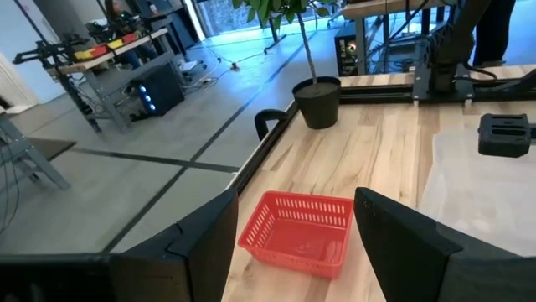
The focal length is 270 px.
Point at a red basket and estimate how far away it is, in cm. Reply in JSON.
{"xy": [295, 235], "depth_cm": 44.6}
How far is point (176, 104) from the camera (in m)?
3.64
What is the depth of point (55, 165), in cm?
302.1
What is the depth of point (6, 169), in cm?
263.7
